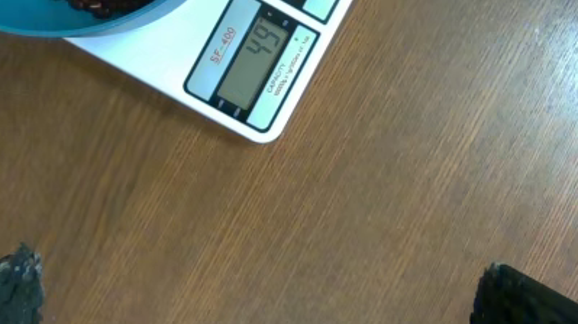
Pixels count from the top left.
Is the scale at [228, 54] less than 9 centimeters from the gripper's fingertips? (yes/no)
No.

